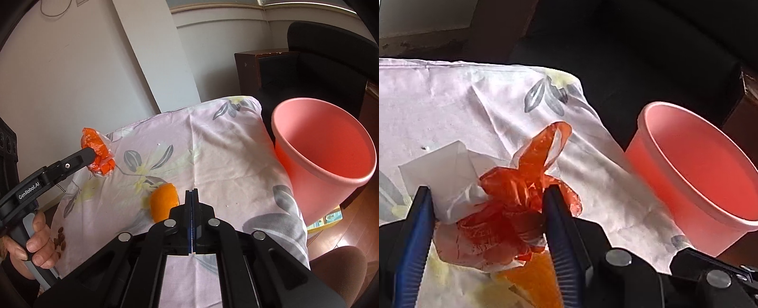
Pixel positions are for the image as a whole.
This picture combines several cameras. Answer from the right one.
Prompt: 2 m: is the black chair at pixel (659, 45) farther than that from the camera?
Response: No.

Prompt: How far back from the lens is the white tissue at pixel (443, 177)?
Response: 11.7 cm.

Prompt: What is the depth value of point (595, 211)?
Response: 31.0 cm.

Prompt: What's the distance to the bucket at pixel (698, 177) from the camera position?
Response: 52.7 cm.

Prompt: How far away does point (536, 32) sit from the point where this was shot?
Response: 90.1 cm.

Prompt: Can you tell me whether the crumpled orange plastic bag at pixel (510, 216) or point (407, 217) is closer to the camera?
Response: Point (407, 217).

